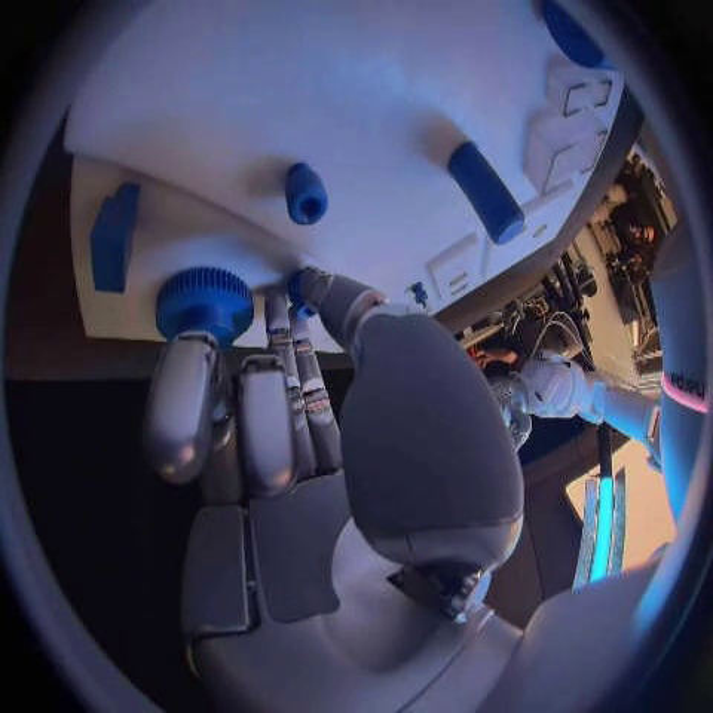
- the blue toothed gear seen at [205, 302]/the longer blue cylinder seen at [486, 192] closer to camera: the longer blue cylinder
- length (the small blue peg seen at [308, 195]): 18 mm
